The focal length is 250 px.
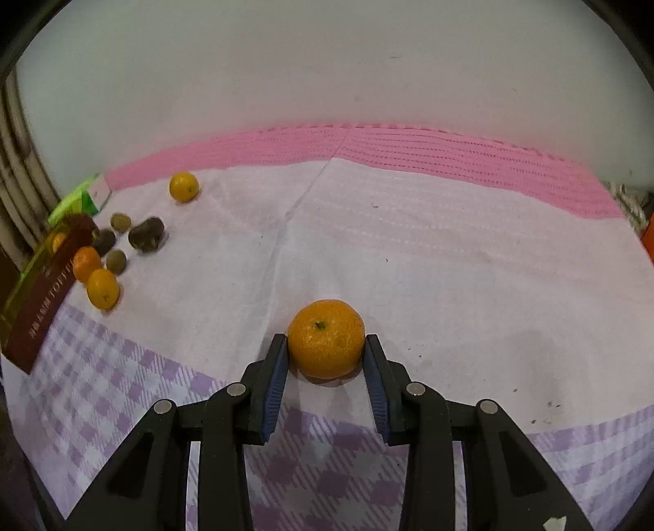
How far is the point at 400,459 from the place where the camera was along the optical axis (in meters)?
0.091

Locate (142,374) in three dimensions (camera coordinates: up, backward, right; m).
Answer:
(-0.065, -0.127, -0.123)

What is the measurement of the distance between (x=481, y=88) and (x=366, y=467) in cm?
46.3

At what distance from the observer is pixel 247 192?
0.248m

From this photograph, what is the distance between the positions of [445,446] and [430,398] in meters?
0.021

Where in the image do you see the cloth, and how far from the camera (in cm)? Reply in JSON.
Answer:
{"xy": [450, 266], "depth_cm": 16.0}

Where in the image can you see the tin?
(45,286)

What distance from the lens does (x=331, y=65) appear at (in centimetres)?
28.4

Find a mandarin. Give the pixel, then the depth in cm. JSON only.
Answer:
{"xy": [326, 338], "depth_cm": 10.5}

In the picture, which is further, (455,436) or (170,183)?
(170,183)

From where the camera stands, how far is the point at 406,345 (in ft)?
0.425

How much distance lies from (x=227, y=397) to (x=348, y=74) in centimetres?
41.8

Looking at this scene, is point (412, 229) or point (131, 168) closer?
point (412, 229)

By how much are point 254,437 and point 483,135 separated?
463 millimetres

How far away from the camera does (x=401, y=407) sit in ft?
0.233

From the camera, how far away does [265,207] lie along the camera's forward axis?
0.734ft

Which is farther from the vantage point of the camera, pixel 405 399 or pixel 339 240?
pixel 339 240

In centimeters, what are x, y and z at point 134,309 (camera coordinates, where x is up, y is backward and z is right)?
(-2.7, -16.4, -15.8)

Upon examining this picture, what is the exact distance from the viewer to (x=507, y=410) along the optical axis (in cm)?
9.5

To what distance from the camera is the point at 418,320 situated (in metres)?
0.138
